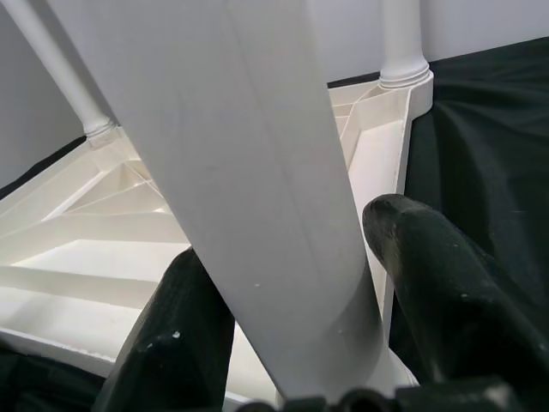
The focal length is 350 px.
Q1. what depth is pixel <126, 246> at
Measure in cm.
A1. Depth: 32.8 centimeters.

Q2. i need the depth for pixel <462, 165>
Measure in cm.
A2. Maybe 31.4 centimeters.

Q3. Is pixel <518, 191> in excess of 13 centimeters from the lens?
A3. Yes.

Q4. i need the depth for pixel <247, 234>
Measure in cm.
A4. Pixel <247, 234> sits about 6.1 centimeters away.

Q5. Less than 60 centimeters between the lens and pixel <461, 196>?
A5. Yes.

